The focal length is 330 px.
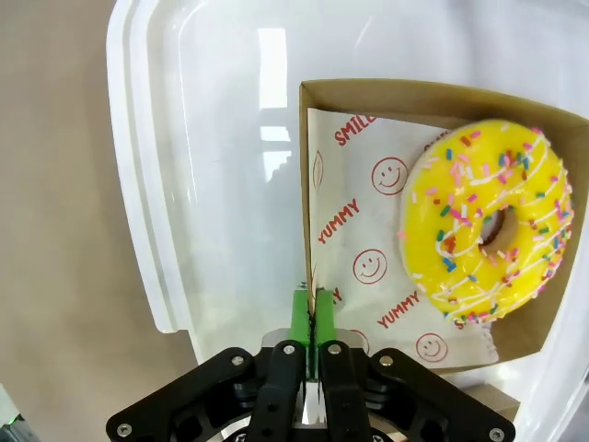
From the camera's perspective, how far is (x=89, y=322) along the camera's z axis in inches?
7.22

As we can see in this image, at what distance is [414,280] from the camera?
0.420 feet

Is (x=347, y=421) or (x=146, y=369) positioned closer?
(x=347, y=421)

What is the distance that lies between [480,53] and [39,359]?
0.358 metres

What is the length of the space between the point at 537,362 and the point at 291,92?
9.41 inches

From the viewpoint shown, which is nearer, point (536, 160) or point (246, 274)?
point (536, 160)

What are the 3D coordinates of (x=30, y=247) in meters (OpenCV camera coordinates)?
(-0.172, 0.013, 0.169)

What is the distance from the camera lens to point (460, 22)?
0.120 m

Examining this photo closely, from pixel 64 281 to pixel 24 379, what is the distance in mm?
151

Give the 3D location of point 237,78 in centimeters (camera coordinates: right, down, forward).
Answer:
(-2.4, -6.4, 13.2)

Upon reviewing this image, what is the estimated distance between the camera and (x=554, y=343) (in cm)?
17.6

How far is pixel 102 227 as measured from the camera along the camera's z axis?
0.163 meters

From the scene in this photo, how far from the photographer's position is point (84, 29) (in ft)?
0.430

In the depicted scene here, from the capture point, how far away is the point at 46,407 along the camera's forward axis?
21.8 cm

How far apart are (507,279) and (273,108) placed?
127mm

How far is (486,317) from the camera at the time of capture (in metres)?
0.131

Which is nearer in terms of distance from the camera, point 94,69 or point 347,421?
point 347,421
